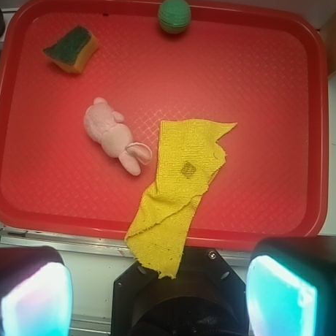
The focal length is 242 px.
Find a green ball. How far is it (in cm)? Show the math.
Pixel: (174, 13)
Endpoints: (157, 15), (191, 15)
Size in the image = 191 − 157 = 34 px
Physical size ≈ 4.2 cm
Distance = focal length × physical size / size in the image = 242 × 4.2 / 34 = 29.9 cm
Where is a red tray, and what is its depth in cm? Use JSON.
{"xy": [272, 89], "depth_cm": 31.1}
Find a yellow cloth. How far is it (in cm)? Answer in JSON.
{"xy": [180, 183], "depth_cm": 29.2}
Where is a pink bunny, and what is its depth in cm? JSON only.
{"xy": [111, 133], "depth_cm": 27.5}
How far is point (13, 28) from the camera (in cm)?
30.7
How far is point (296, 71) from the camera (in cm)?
31.3
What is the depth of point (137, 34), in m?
0.316
